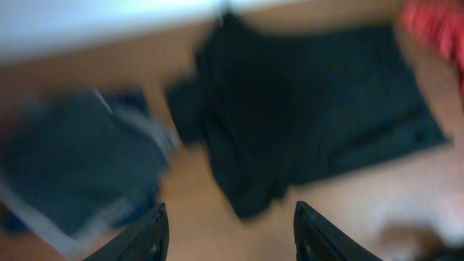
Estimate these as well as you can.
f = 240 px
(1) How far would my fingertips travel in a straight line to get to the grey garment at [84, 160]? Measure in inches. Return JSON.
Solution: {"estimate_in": 15.3}
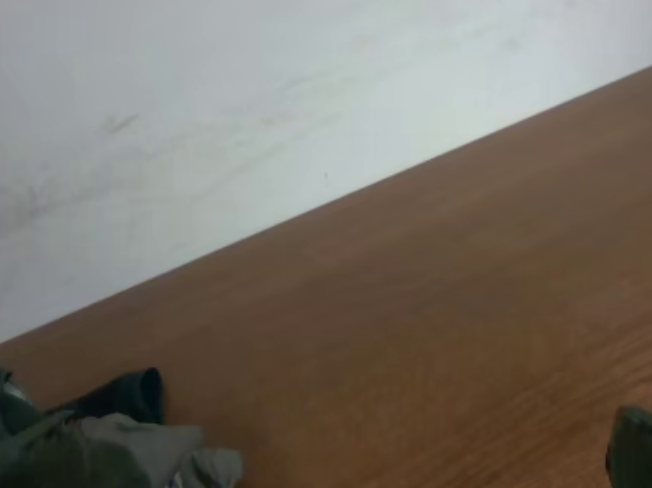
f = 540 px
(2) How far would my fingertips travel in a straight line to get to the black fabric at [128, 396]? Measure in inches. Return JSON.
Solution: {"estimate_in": 14.0}
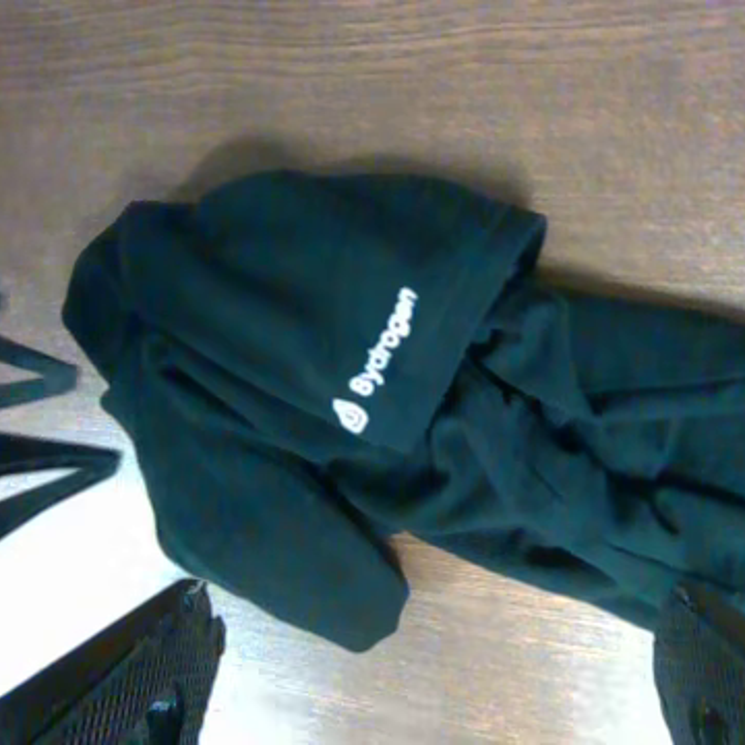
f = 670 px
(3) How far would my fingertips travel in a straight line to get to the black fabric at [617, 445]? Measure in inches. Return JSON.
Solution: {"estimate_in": 8.6}
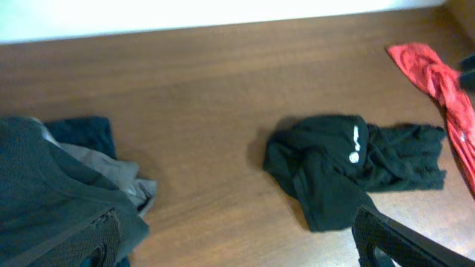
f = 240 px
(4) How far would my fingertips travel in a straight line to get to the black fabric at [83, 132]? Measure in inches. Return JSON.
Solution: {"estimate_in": 16.4}
